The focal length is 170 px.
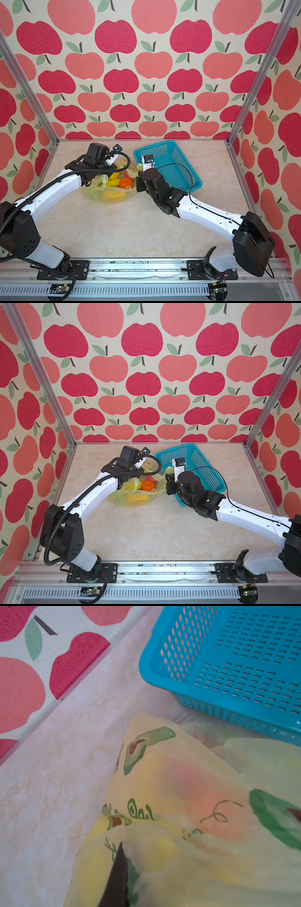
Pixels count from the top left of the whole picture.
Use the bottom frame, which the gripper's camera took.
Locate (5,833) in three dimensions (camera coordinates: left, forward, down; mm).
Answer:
(316, 331, 158)

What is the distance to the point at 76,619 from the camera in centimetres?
31.6

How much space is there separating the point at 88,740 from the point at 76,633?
0.705ft

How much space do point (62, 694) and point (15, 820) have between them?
0.966 ft

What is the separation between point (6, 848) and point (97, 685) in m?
0.383

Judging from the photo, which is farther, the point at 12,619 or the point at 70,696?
the point at 70,696

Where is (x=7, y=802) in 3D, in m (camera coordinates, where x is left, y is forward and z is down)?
(0.329, 0.348, 0.099)

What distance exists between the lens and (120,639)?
15.12 inches

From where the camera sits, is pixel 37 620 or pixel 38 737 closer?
pixel 37 620

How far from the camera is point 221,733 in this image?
274 mm

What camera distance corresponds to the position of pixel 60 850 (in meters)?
0.293

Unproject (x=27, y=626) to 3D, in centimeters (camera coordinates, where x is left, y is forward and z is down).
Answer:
(22.3, 27.3, -22.0)

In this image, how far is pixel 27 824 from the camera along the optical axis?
0.323 m

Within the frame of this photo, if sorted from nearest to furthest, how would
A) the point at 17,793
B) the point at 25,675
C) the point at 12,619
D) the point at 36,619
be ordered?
1. the point at 12,619
2. the point at 36,619
3. the point at 25,675
4. the point at 17,793

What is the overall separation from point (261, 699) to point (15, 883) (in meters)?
0.526

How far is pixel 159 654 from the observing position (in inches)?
8.89

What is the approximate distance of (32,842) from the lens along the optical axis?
0.311m

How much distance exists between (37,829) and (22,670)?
0.306 meters

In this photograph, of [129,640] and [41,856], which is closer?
[41,856]

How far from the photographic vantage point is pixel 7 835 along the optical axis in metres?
0.329

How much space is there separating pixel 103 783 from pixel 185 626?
0.879 ft

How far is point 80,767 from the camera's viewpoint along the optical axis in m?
0.322

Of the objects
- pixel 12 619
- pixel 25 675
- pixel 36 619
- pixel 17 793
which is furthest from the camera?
pixel 17 793
